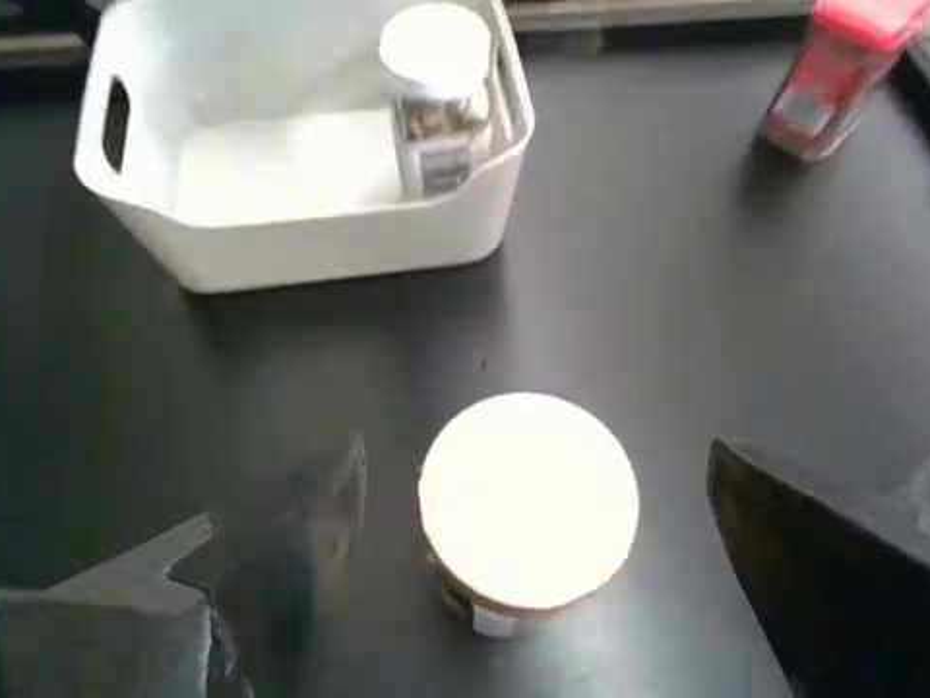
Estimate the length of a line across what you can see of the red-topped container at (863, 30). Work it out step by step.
Actual span ≈ 4.7 cm
Edge pixels: (806, 40), (875, 87)
Span in the image = √((875 − 806)² + (87 − 40)²) = 83 px
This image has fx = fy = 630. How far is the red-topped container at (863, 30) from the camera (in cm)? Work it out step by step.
Distance = focal length × actual span ÷ span in the image = 630 × 4.7 ÷ 83 = 35.7 cm
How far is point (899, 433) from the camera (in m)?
0.31
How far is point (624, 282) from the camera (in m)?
0.35
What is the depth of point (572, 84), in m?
0.44
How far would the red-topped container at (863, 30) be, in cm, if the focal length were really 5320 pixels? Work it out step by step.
Distance = focal length × actual span ÷ span in the image = 5320 × 4.7 ÷ 83 = 301.3 cm
